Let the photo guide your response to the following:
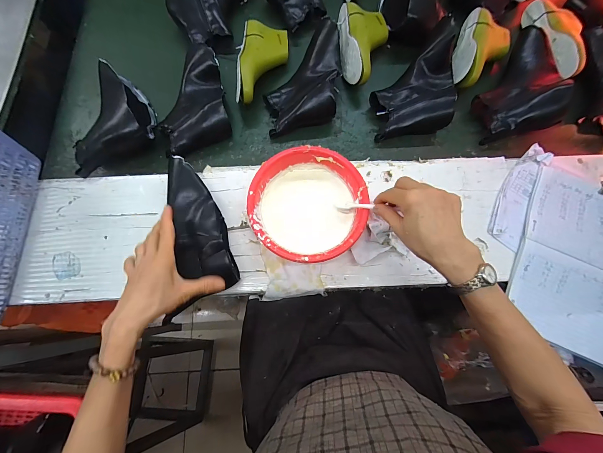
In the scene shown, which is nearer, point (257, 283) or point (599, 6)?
point (257, 283)

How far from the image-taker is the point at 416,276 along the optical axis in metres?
0.461

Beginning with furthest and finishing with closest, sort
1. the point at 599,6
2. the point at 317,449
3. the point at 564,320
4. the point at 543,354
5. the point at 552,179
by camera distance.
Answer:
1. the point at 599,6
2. the point at 552,179
3. the point at 564,320
4. the point at 543,354
5. the point at 317,449

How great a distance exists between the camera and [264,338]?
0.492m

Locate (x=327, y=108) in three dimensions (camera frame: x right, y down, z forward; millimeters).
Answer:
(53, -245, 534)

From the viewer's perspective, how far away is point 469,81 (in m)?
0.541

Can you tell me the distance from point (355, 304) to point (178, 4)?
30.82 inches

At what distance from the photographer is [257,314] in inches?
20.54

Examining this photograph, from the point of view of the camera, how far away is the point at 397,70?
1.948 feet

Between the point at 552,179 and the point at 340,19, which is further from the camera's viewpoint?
the point at 340,19

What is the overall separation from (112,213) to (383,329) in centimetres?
55.2

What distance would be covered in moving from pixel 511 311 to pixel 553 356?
6.1 cm

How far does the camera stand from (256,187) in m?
0.427

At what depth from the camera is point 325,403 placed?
0.295m

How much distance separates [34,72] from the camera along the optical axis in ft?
2.813

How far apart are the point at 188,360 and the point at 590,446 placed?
4.012 ft

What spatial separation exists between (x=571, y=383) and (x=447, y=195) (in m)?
0.243

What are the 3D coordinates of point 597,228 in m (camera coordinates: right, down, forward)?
(0.540, 0.003, 0.471)

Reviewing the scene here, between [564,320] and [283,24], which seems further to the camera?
[283,24]

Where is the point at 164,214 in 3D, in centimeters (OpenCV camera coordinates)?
(-20.8, -1.9, 39.3)

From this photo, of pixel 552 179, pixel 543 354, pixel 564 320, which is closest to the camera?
pixel 543 354

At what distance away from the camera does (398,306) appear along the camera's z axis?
50.8 centimetres

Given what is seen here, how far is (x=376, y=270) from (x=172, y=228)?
0.346m
